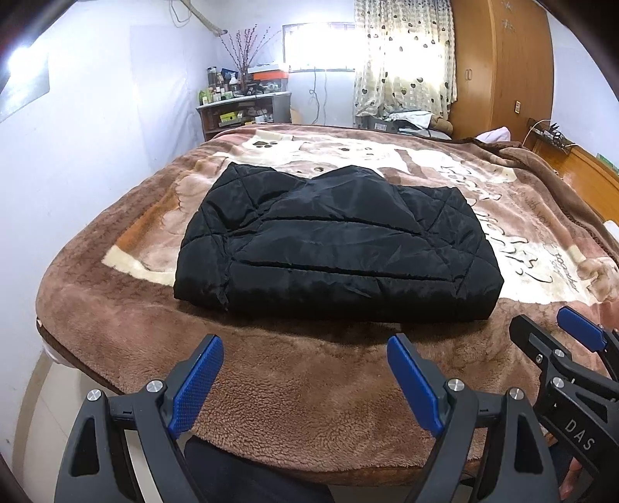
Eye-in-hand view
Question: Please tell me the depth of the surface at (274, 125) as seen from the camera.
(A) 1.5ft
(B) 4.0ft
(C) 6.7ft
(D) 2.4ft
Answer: B

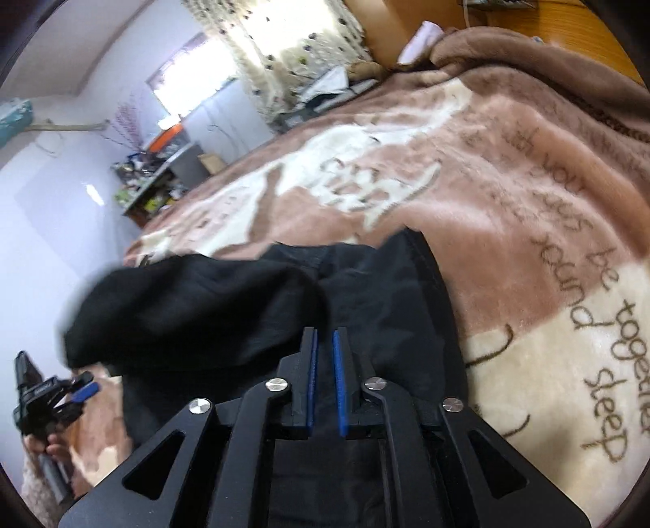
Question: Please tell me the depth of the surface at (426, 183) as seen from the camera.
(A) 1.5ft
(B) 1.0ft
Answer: B

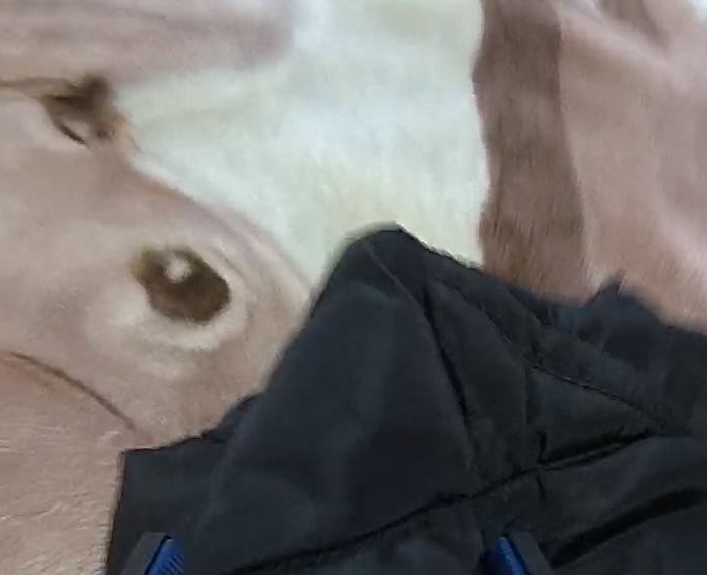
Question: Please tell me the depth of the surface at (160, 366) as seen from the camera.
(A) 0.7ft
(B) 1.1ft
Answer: A

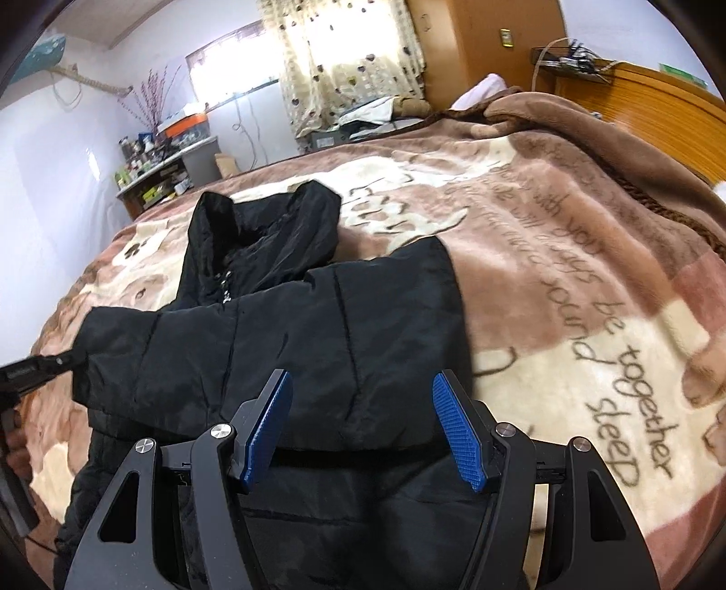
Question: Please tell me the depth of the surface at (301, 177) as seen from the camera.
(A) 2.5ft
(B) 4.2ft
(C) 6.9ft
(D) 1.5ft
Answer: A

